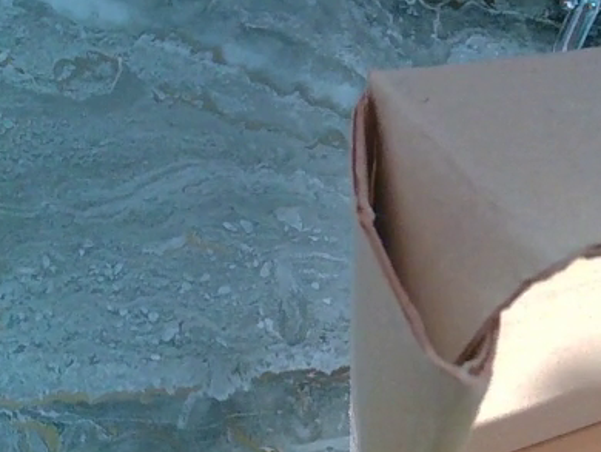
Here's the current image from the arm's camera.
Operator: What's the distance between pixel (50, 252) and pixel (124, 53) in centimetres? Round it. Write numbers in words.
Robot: Seven centimetres
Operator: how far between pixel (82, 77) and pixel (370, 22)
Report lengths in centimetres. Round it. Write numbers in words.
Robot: Eleven centimetres
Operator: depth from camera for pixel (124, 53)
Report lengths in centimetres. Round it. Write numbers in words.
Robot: Twenty-three centimetres
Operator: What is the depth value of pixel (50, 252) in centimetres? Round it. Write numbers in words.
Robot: Twenty-one centimetres
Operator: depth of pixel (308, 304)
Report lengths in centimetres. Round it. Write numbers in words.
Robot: Twenty-one centimetres
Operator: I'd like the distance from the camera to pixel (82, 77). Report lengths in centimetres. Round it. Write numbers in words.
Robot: Twenty-two centimetres
